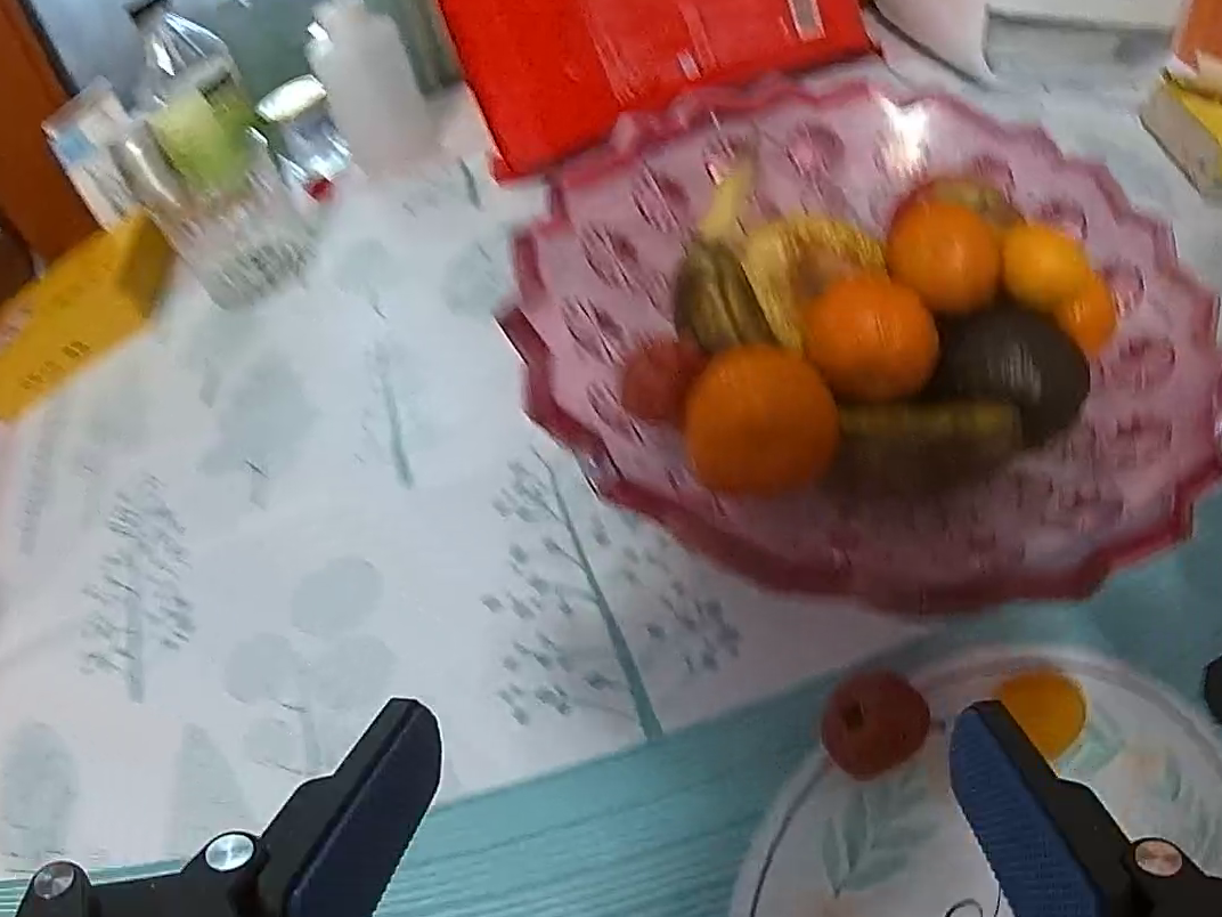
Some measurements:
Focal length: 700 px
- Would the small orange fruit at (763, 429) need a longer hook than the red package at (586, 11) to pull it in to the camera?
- No.
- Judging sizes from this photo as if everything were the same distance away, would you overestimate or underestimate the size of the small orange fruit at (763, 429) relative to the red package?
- Overestimate.
